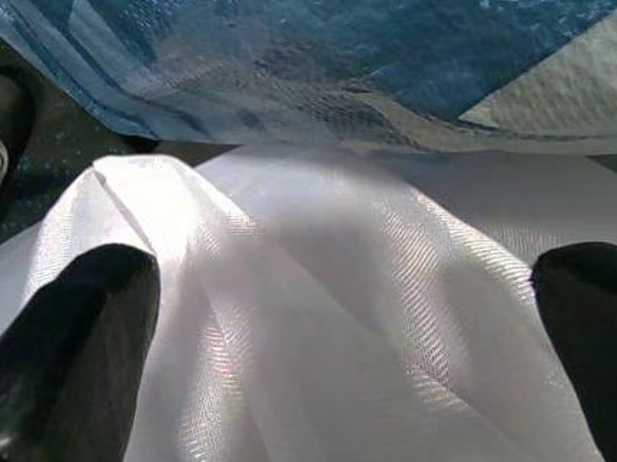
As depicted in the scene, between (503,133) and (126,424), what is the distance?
9.7 centimetres

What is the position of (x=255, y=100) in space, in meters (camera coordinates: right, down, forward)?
(-0.018, -0.043, 0.192)

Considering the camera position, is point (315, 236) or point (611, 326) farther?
point (315, 236)

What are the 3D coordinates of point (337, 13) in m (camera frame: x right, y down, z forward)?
(0.005, -0.043, 0.116)

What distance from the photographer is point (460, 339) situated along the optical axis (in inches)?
6.31

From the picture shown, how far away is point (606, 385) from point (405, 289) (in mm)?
93

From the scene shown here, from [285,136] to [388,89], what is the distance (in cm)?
10.0

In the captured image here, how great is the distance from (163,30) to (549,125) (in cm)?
10.0

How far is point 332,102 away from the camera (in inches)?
6.80

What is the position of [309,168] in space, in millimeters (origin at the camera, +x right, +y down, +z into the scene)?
(0, -25, 234)

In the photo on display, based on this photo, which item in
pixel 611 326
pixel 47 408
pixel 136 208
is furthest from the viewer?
pixel 136 208

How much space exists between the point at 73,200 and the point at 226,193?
6.3 centimetres

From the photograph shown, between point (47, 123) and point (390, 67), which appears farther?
point (47, 123)

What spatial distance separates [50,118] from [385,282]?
46.3cm

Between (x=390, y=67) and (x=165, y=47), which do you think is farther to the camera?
(x=165, y=47)

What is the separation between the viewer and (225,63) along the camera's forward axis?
0.158 metres

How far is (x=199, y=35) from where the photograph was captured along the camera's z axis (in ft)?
0.487

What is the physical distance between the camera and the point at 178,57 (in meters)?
0.169

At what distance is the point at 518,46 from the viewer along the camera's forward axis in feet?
0.340

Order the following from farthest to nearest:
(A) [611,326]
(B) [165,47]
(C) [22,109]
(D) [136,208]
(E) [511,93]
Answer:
(C) [22,109] > (D) [136,208] > (B) [165,47] > (E) [511,93] > (A) [611,326]

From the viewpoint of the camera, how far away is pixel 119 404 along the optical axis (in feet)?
0.253

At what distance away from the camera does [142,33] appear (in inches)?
6.47

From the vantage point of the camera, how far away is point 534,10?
0.097 metres
